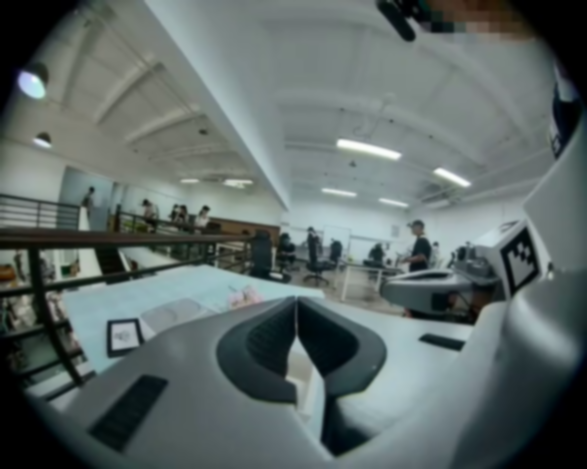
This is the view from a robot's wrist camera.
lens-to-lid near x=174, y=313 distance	1.0 feet
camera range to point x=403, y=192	15.6 feet
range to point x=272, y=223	18.1 feet
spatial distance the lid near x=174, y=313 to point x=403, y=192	22.5 feet
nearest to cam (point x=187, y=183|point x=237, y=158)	point x=237, y=158
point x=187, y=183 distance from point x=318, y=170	18.9 feet
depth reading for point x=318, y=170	14.5 feet
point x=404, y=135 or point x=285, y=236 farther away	point x=285, y=236
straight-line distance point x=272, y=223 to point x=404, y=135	16.5 feet
